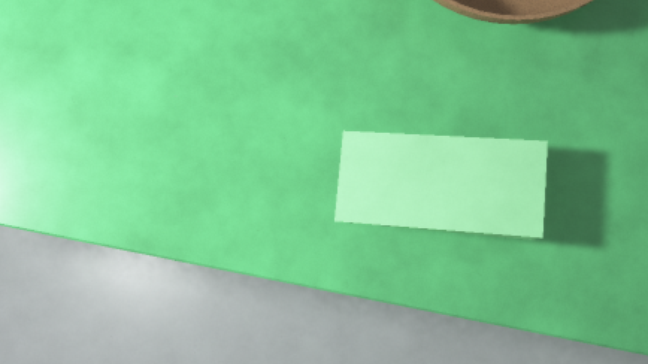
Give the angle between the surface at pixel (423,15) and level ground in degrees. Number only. 0
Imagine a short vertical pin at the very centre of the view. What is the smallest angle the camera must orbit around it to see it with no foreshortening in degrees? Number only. 84
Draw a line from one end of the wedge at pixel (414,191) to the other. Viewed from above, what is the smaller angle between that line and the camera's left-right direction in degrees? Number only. 6
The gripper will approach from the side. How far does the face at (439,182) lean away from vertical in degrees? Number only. 75
